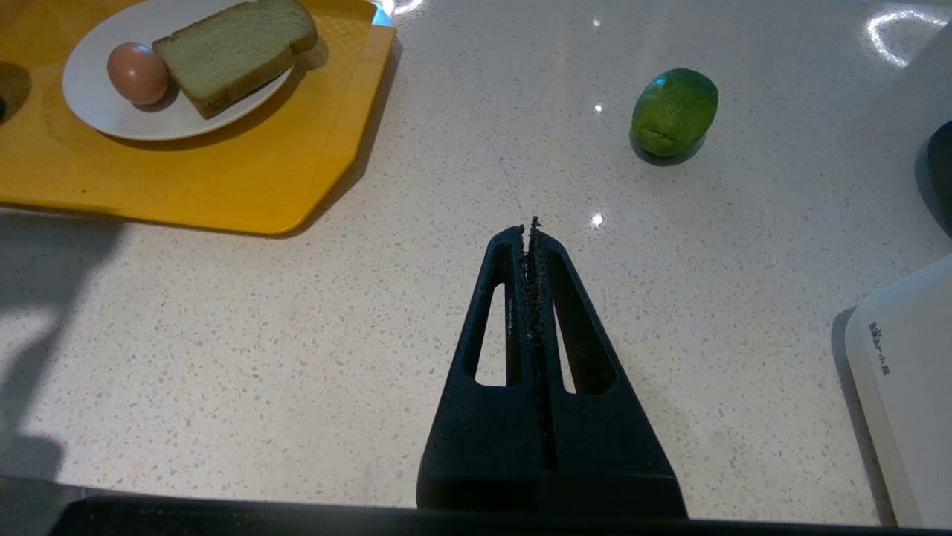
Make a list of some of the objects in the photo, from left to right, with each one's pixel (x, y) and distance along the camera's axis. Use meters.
- white plate: [88, 90]; 0.426 m
- brown egg: [136, 71]; 0.405 m
- bread slice: [219, 59]; 0.431 m
- yellow tray: [265, 171]; 0.408 m
- green fruit: [675, 110]; 0.383 m
- white plastic appliance: [898, 341]; 0.282 m
- dark round object: [938, 154]; 0.420 m

